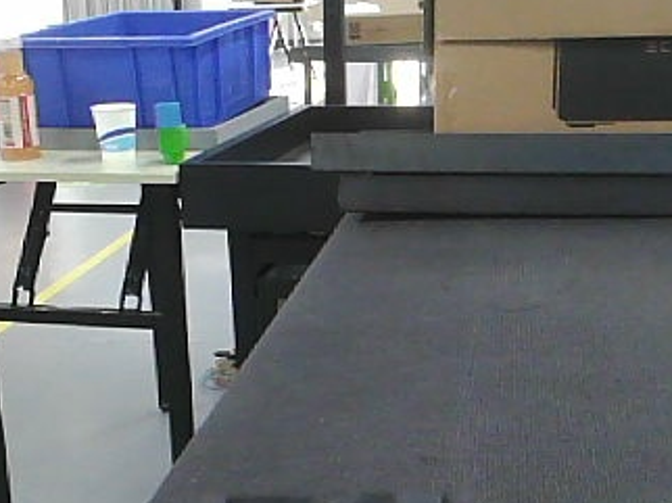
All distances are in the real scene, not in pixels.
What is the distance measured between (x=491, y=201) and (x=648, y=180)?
5.70 inches

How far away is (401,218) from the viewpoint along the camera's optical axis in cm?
103.1

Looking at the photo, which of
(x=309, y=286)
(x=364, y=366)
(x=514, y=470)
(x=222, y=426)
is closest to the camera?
(x=514, y=470)

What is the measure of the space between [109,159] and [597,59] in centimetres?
88.8

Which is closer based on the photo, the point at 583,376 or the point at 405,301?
the point at 583,376

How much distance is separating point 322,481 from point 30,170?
1.23 metres

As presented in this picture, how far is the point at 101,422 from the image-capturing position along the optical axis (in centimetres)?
244.5

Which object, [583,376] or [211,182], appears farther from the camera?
[211,182]

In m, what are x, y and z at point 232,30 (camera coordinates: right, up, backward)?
(-0.184, 0.394, -1.838)

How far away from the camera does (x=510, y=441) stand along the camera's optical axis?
54.0 centimetres

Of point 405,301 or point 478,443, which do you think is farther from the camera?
point 405,301

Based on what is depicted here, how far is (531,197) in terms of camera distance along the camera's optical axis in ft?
3.27

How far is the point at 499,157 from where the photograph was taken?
98.9cm

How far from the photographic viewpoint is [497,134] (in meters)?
0.99

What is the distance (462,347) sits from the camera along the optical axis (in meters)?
0.67

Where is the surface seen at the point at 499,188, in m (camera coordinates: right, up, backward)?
(0.158, 0.060, -0.999)

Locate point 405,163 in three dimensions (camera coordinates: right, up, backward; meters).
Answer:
(0.068, 0.086, -1.008)

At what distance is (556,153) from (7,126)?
1.04m

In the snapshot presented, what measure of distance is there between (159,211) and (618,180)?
79.9 centimetres

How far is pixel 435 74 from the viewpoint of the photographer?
1.03 metres

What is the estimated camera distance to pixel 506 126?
3.314ft

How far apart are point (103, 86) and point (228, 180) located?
1.182 ft

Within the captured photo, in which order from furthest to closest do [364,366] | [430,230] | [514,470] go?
[430,230] → [364,366] → [514,470]
